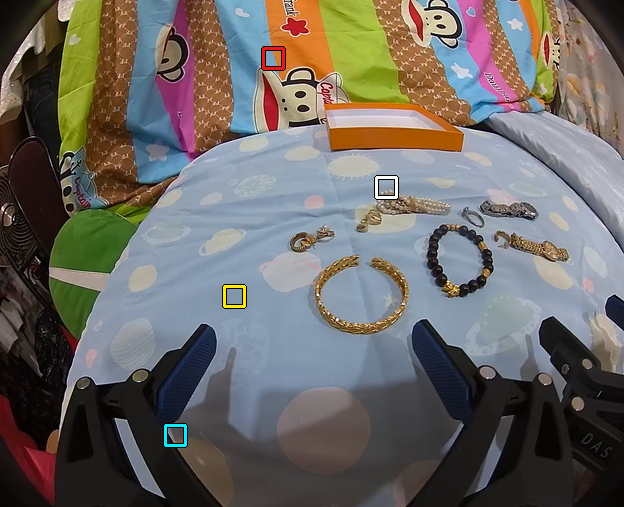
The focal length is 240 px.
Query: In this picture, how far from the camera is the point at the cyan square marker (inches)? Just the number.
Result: 3.7
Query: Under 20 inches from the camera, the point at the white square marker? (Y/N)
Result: Y.
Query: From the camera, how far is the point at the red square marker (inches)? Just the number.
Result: 15.4
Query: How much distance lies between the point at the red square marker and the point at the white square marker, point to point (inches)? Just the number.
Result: 16.7
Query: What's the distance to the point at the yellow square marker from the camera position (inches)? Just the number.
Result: 6.4
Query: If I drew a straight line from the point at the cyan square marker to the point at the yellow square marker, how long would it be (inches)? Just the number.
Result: 4.2
